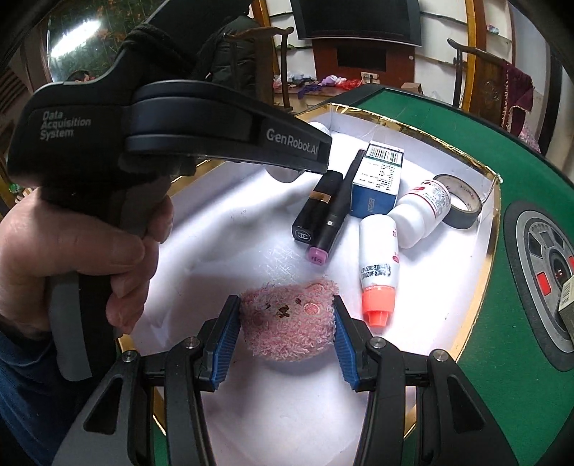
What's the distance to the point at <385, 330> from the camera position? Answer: Around 11.3 centimetres.
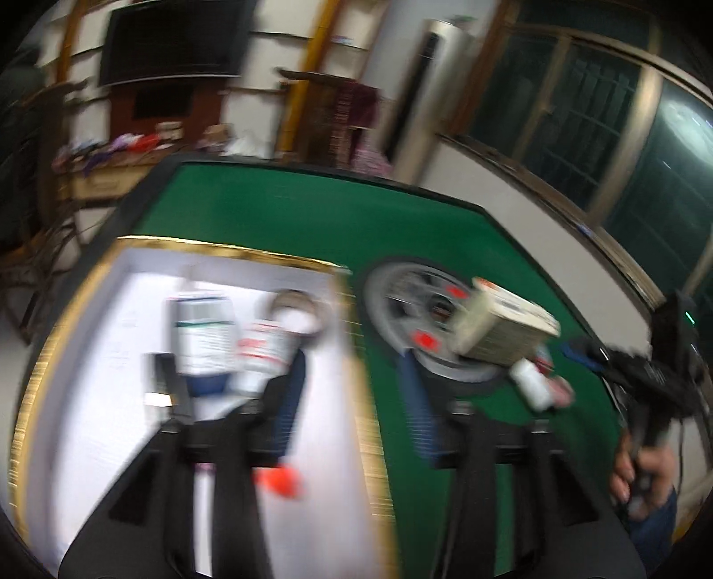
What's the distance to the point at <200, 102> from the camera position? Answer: Around 140.2 centimetres.
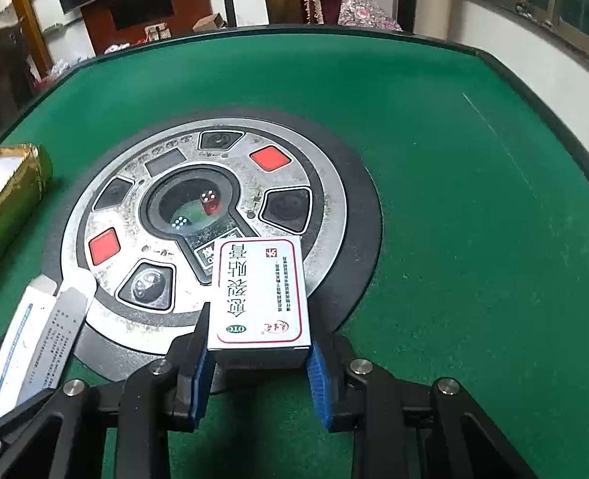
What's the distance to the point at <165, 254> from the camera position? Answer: Around 15.1 centimetres.
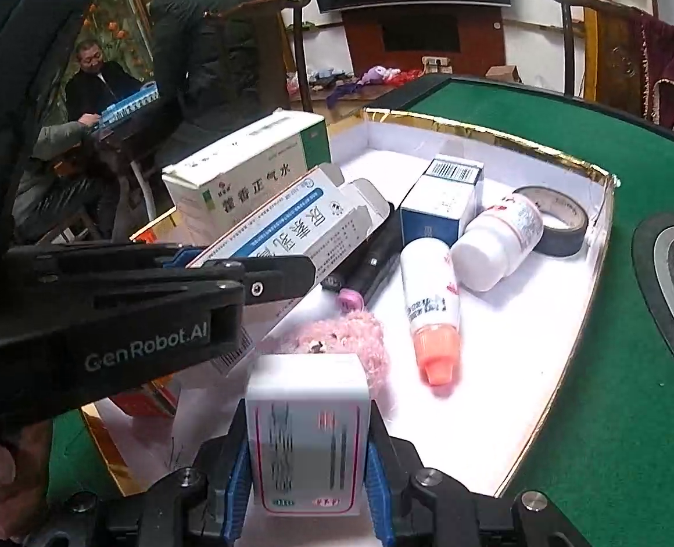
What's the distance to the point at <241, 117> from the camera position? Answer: Around 97.7 centimetres.
